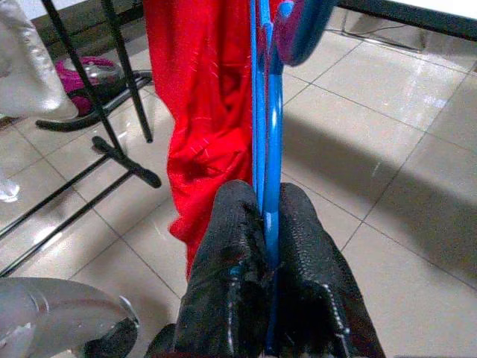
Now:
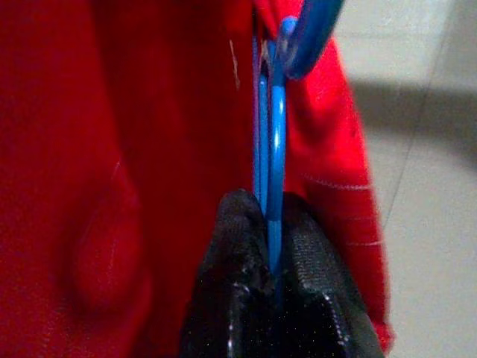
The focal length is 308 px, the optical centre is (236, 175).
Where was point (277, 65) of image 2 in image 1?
on the gripper
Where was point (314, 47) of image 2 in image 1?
on the gripper
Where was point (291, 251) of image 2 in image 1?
on the gripper
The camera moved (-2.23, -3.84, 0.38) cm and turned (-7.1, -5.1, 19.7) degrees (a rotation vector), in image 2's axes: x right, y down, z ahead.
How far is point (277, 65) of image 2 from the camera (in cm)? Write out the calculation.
In image 1: it moves with the camera, so can't triangulate
Estimated depth ~ 7.3 cm
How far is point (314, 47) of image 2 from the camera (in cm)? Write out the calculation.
In image 1: it moves with the camera, so can't triangulate
Estimated depth ~ 5.5 cm
